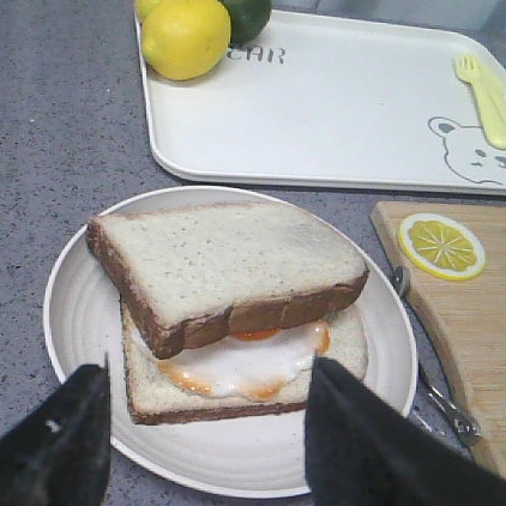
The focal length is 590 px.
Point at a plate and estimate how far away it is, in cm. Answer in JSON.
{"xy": [244, 456], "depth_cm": 28.8}
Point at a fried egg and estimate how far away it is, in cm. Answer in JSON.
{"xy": [251, 365], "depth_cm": 29.9}
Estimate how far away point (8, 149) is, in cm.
41.1
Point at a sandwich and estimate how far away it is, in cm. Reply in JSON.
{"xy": [238, 290], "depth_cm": 28.8}
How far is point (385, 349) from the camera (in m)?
0.336
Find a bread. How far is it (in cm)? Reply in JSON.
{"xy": [200, 275], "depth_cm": 29.5}
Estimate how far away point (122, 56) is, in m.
0.521
